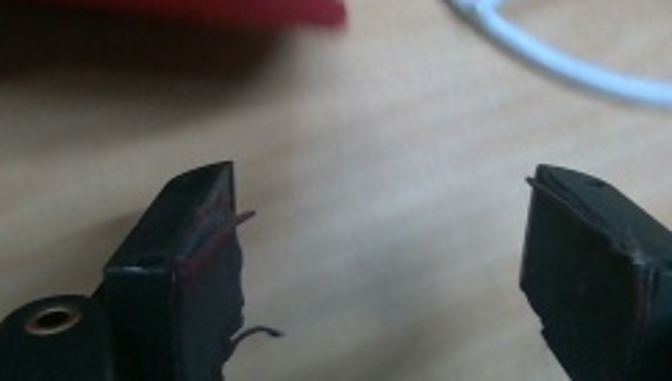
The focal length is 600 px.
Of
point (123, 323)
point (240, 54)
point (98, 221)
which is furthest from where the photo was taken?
point (240, 54)

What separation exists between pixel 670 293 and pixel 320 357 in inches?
2.89

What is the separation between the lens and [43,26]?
149mm

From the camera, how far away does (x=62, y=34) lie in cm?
14.9

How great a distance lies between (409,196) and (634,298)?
7.5cm

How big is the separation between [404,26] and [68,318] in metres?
0.12

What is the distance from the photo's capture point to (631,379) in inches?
2.94

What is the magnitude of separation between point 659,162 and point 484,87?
0.186ft

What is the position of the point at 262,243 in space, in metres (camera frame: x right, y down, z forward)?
(-0.016, 0.012, 0.134)

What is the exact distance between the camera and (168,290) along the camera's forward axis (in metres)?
0.07

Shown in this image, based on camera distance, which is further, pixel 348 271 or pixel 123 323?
pixel 348 271

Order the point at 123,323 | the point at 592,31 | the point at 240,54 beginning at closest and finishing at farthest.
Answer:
the point at 123,323, the point at 240,54, the point at 592,31

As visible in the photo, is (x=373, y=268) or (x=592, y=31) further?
(x=592, y=31)

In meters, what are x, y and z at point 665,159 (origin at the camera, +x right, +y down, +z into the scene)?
(0.095, -0.009, 0.175)

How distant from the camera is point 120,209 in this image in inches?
5.05

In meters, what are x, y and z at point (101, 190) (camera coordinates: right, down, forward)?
(-0.051, 0.000, 0.130)

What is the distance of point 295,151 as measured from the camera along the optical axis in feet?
0.47

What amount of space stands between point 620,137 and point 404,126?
0.219ft

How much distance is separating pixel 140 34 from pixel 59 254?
61mm

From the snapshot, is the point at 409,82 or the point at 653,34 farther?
the point at 653,34

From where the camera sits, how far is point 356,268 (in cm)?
13.5

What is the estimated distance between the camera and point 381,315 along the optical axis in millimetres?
132

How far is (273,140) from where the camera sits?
0.14 metres
